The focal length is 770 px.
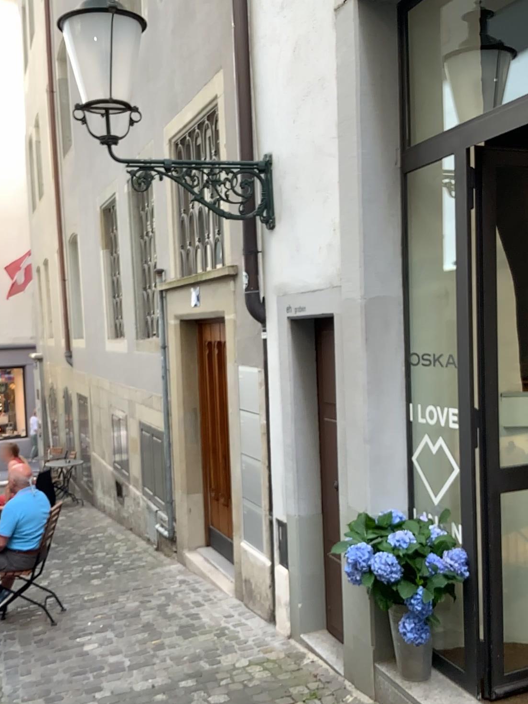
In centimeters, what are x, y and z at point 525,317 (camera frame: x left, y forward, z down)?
(-141, 419, -19)

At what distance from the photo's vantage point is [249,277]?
4925 mm

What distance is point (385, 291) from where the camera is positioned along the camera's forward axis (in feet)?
12.2

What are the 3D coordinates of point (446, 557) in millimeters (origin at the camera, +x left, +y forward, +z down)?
(-807, 3383, 907)

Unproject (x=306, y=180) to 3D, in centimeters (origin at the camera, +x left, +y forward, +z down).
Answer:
(-23, 419, -92)

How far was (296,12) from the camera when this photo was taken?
4190 millimetres

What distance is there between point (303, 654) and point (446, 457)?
5.09ft

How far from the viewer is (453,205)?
11.0 feet

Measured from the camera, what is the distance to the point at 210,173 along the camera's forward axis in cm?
460

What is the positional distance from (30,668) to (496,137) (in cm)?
392

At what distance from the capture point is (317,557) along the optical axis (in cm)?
461

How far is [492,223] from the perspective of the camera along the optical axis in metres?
3.32

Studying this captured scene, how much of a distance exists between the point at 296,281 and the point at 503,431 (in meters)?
1.39

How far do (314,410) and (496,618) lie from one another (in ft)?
5.47

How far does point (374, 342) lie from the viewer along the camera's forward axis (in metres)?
3.68

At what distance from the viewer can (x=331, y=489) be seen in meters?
4.55

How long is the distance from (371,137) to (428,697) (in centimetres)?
255
